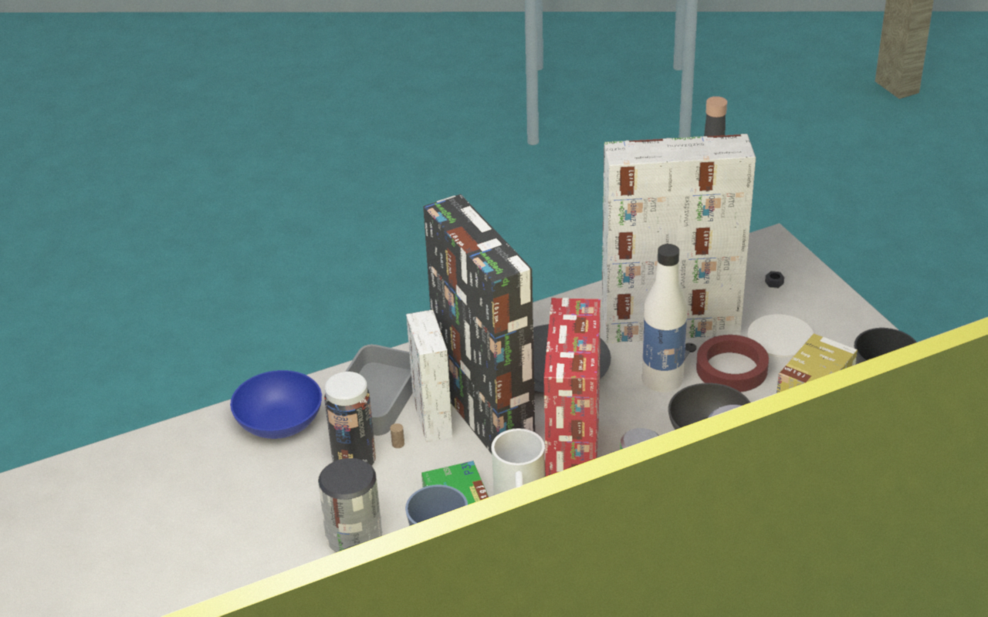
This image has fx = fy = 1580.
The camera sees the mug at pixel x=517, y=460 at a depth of 2.13 m.
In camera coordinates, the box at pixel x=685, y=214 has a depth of 2.23 m.
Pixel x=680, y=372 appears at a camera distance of 2.27 m.
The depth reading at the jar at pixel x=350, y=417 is 2.09 m.
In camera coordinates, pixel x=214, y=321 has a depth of 3.45 m.
